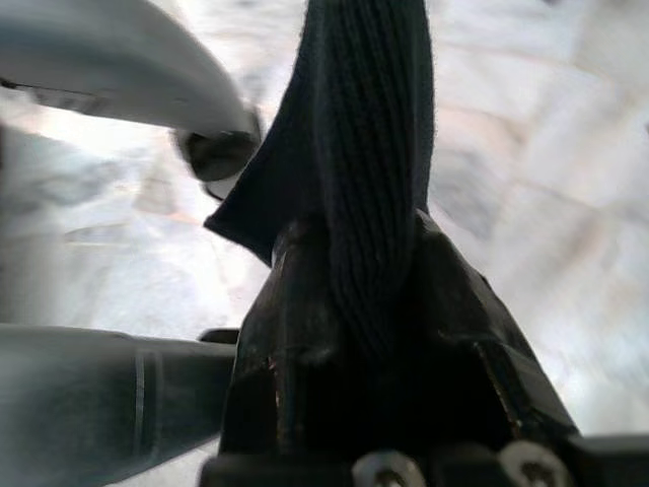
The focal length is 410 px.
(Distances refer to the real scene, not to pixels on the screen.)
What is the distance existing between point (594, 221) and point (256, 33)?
2.662 ft

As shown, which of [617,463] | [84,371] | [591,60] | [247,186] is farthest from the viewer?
[591,60]

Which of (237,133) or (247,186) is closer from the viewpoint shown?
(247,186)

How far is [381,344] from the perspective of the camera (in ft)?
0.199

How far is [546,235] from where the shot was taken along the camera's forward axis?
2.499 ft

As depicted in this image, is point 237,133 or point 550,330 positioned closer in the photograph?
point 237,133

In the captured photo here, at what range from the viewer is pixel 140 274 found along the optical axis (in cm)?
84.7

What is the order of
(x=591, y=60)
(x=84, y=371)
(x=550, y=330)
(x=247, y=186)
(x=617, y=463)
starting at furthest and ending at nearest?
(x=591, y=60) → (x=550, y=330) → (x=84, y=371) → (x=247, y=186) → (x=617, y=463)

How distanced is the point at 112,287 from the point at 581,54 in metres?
1.086

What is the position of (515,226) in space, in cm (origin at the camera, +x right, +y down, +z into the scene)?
(36.0, -1.9, 77.3)

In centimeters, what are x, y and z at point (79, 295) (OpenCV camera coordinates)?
(-51.0, 12.3, 85.4)

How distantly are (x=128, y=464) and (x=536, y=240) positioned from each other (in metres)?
0.749

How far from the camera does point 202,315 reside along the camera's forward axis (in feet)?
2.651

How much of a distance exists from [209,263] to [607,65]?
2.976 ft

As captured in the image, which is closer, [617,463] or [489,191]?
[617,463]

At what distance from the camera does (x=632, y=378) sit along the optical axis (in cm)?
68.1

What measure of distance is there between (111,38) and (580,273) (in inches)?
30.95

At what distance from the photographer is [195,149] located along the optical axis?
0.416 metres

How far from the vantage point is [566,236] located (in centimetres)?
75.7

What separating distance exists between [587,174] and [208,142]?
731 millimetres

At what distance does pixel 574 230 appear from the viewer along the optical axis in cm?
76.0

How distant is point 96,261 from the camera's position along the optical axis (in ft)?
2.842

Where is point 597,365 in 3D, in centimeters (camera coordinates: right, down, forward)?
(46.2, 21.8, 69.2)
